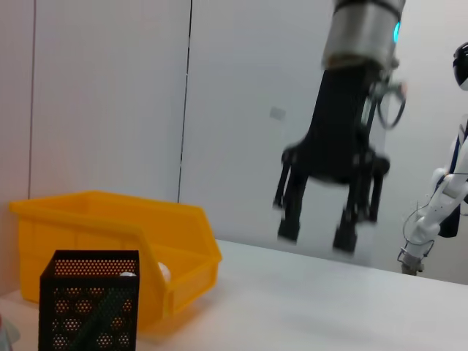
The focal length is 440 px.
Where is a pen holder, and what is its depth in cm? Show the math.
Pixel: (88, 303)
Endpoints: (39, 300), (137, 300)
Apparent span = 137 − 39 = 98 px
Actual span ≈ 7.0 cm
Distance = focal length × actual span / apparent span = 440 × 7.0 / 98 = 31.4 cm
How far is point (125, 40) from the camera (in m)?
0.76
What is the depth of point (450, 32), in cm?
235.5
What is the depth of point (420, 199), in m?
2.46
